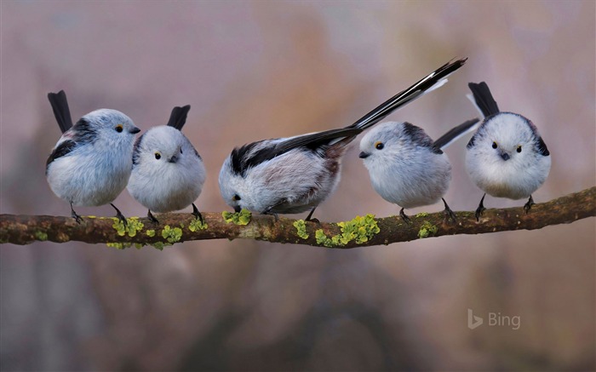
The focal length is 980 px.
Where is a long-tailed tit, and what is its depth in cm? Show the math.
Location: (304, 159)
Edge pixels: (227, 203), (464, 62)
Span in pixels = √((464 - 227)² + (203 - 62)²) = 276 px
Actual span ≈ 13.3 cm
Depth = focal length × actual span / span in pixels = 980 × 13.3 / 276 = 47.2 cm
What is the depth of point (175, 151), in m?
0.436
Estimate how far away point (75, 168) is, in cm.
43.4
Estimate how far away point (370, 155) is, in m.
0.463
